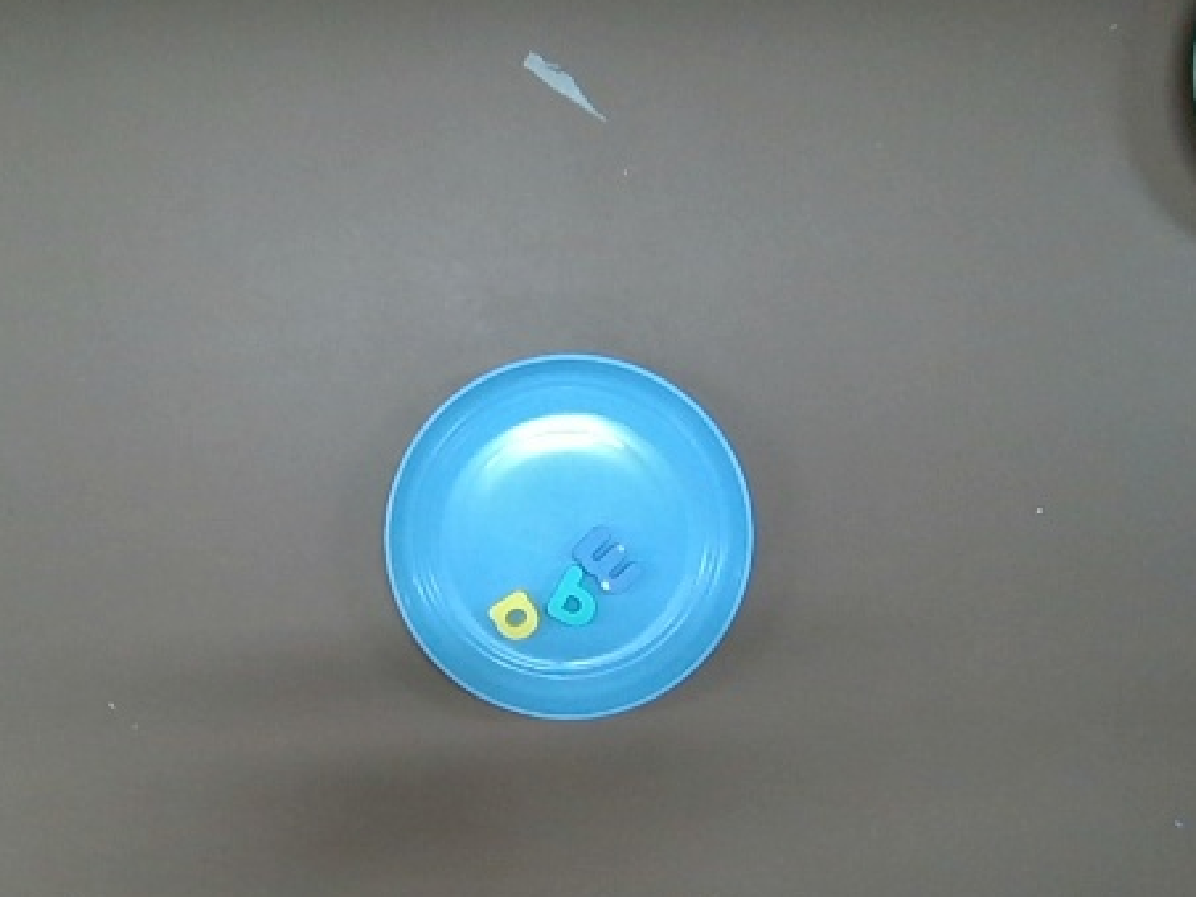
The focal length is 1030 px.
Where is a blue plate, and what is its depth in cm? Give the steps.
Position in the image: (570, 437)
Endpoints: (384, 538), (755, 538)
Span in the image = 755 - 384 = 371 px
Physical span ≈ 19.9 cm
Distance from the camera = focal length · physical span / span in the image = 1030 · 19.9 / 371 = 55.2 cm
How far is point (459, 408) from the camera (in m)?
0.554
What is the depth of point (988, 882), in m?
0.591
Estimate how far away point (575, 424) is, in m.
0.565
